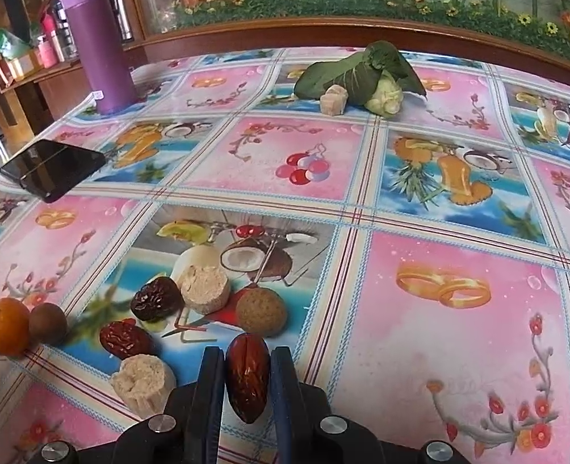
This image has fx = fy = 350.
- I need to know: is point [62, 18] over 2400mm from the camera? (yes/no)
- no
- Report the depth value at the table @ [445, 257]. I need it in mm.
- ~185mm
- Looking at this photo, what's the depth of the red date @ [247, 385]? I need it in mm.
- ~110mm
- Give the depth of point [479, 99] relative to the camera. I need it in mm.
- ~343mm
